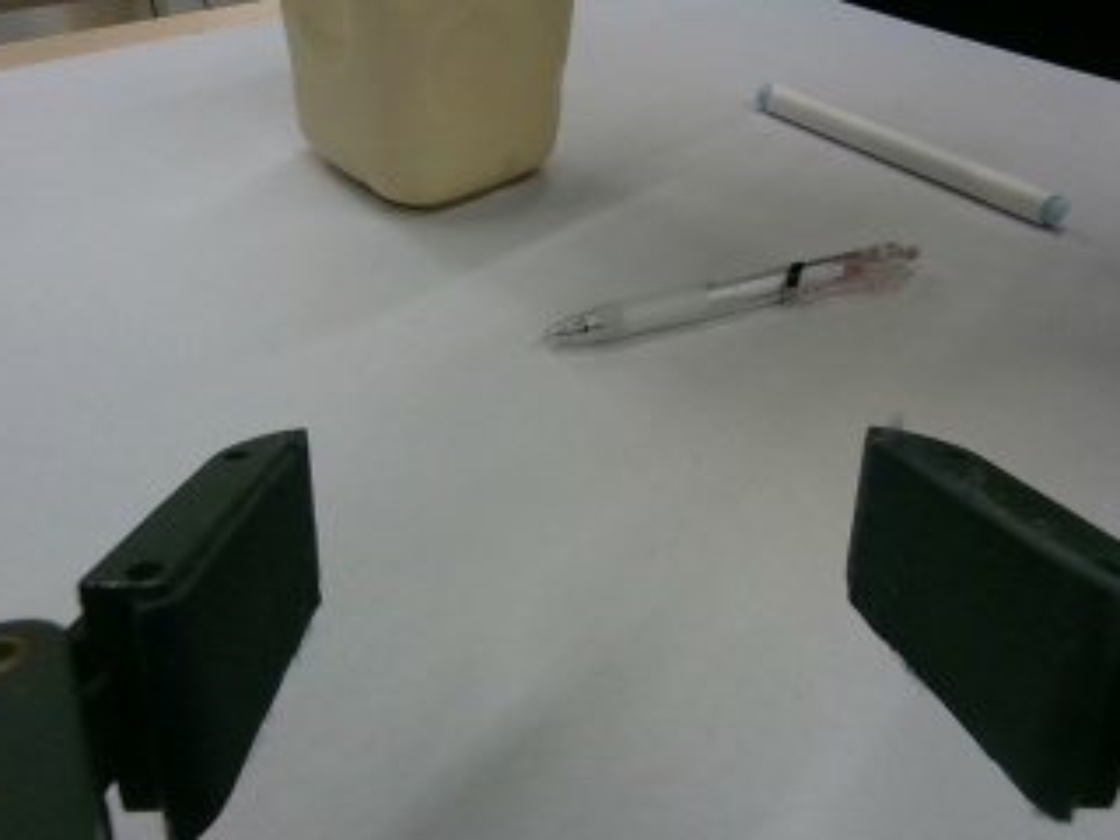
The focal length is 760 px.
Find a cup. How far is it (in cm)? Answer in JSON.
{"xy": [428, 89], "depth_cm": 24.1}
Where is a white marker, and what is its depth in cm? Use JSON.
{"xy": [911, 155], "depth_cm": 33.5}
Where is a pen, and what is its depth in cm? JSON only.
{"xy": [736, 295], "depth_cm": 24.9}
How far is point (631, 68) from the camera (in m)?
0.408
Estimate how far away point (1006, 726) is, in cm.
7.3
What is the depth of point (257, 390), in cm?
20.8
